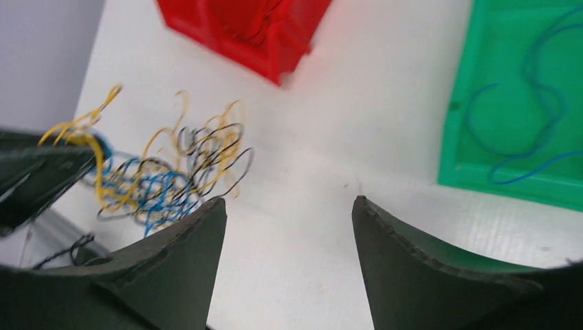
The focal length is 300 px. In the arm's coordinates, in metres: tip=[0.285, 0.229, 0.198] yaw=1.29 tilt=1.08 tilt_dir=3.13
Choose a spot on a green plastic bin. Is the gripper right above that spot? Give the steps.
Green plastic bin: pixel (509, 23)
Spot straight below the gripper: (370, 205)
Gap right in the picture ≈ 0.132 m
Gap up in the picture ≈ 0.162 m
Picture right, in the arm's axes = (cos(yaw), sin(yaw)) = (cos(1.29), sin(1.29)) = (0.277, 0.961)
Picture up, in the arm's axes = (-sin(yaw), cos(yaw)) = (-0.961, 0.277)
Move = gap right × picture right + gap up × picture up = 0.132 × (0.277, 0.961) + 0.162 × (-0.961, 0.277) = (-0.119, 0.172) m
New position = tip + move = (0.285, 0.229) + (-0.119, 0.172) = (0.166, 0.401) m
Length of the move = √((-0.119)² + 0.172²) = 0.209 m
Lined up (within 0.02 m)? 0.209 ≥ 0.02, so no
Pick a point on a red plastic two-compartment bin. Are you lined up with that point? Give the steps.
Red plastic two-compartment bin: pixel (258, 31)
Spot straight below the gripper: (370, 205)
Gap right in the picture ≈ -0.140 m
Gap up in the picture ≈ 0.233 m
Picture right, in the arm's axes = (cos(yaw), sin(yaw)) = (cos(1.29), sin(1.29)) = (0.277, 0.961)
Picture up, in the arm's axes = (-sin(yaw), cos(yaw)) = (-0.961, 0.277)
Move = gap right × picture right + gap up × picture up = -0.140 × (0.277, 0.961) + 0.233 × (-0.961, 0.277) = (-0.263, -0.070) m
New position = tip + move = (0.285, 0.229) + (-0.263, -0.070) = (0.022, 0.159) m
Length of the move = √((-0.263)² + (-0.070)²) = 0.272 m
Lined up (within 0.02 m)? 0.272 ≥ 0.02, so no
